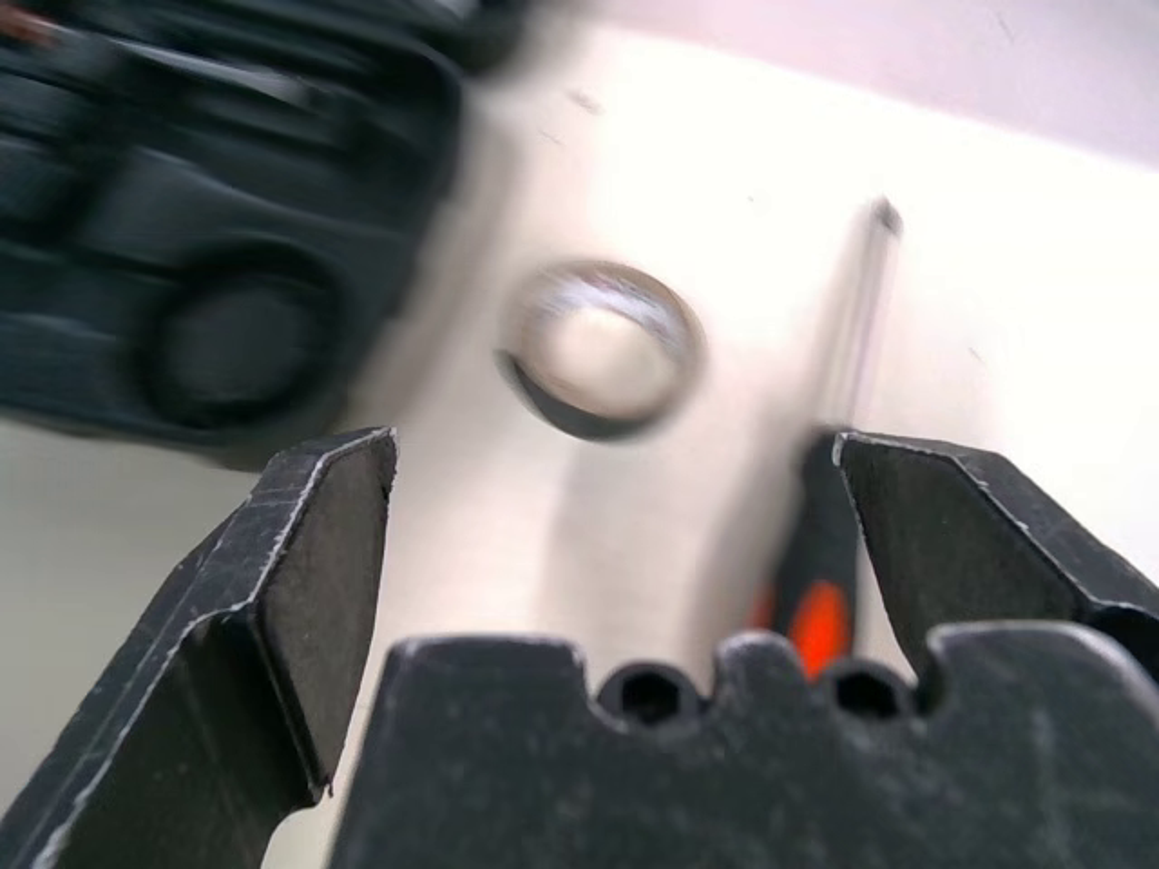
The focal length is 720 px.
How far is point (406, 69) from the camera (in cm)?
21.4
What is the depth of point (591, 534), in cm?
17.9
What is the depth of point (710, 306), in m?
0.20
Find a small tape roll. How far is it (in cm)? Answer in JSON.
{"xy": [605, 344], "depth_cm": 19.6}
